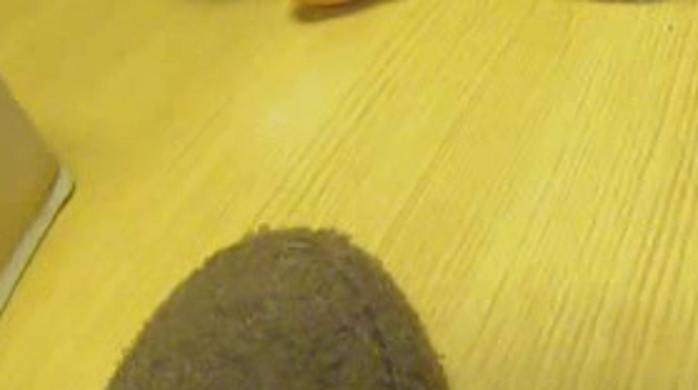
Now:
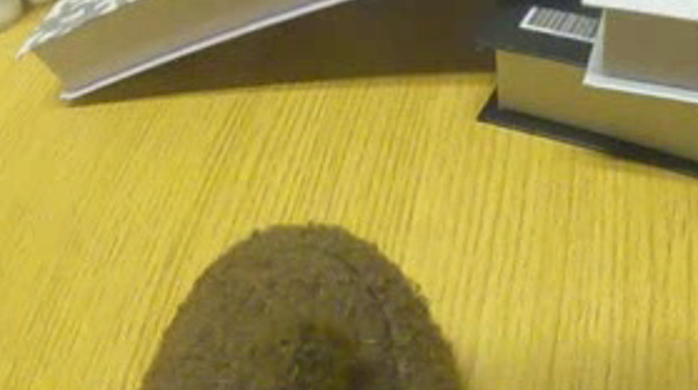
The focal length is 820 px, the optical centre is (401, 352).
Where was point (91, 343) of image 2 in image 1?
out of view
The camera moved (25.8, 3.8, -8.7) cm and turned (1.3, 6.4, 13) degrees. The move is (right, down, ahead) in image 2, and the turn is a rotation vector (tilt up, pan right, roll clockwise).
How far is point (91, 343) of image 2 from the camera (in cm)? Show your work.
Same point in image 1: out of view, so can't triangulate
Depth: about 26.8 cm
